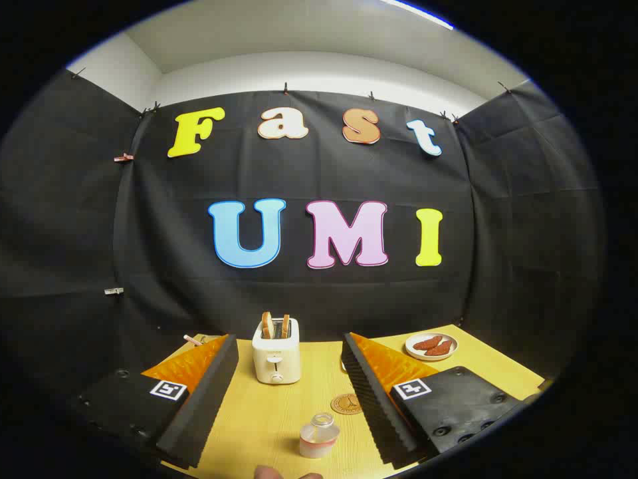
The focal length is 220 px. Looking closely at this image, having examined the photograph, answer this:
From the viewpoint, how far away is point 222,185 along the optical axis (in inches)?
31.22

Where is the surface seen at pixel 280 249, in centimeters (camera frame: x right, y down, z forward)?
(-14.8, 4.2, 81.9)

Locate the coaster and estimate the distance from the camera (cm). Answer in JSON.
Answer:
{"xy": [347, 404], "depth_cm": 36.3}

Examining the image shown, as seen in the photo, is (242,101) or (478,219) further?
(478,219)

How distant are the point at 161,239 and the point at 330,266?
0.712 meters

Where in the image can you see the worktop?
(248, 412)

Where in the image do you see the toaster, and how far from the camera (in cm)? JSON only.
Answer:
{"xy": [275, 358], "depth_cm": 44.8}

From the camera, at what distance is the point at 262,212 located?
2.672ft

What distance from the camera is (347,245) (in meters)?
0.866

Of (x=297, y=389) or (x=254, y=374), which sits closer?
(x=297, y=389)

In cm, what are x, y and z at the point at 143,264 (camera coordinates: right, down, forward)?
(-74.8, 11.5, 70.5)

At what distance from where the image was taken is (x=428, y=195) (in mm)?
958

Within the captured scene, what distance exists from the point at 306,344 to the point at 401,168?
0.961 metres

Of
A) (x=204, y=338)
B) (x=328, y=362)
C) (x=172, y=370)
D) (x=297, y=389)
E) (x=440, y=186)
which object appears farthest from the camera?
(x=440, y=186)

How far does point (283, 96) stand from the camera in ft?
2.839

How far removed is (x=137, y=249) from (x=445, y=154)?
5.454 ft

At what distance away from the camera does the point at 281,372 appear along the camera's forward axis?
451 millimetres

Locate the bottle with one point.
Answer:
(319, 436)

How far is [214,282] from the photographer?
2.509ft

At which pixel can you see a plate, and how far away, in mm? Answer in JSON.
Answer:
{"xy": [430, 346], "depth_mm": 605}

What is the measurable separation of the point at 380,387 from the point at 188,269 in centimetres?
86.9

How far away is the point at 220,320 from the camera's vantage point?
29.85 inches
